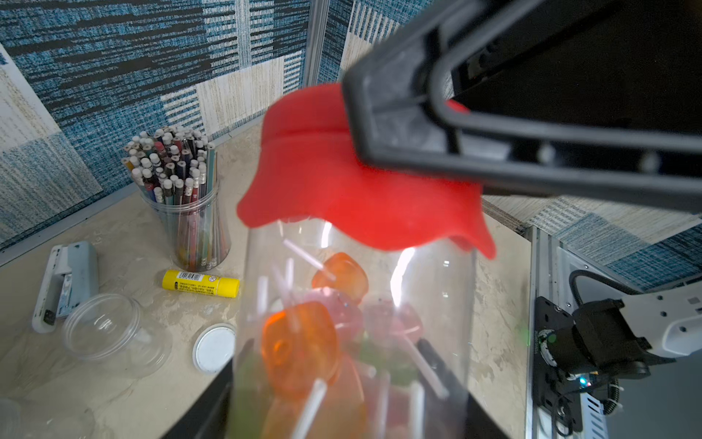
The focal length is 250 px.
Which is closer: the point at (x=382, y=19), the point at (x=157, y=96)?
point at (x=157, y=96)
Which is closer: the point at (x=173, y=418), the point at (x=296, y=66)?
point at (x=173, y=418)
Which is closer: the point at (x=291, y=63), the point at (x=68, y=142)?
point at (x=68, y=142)
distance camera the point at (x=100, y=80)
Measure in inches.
13.7
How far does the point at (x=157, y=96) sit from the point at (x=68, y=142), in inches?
5.4
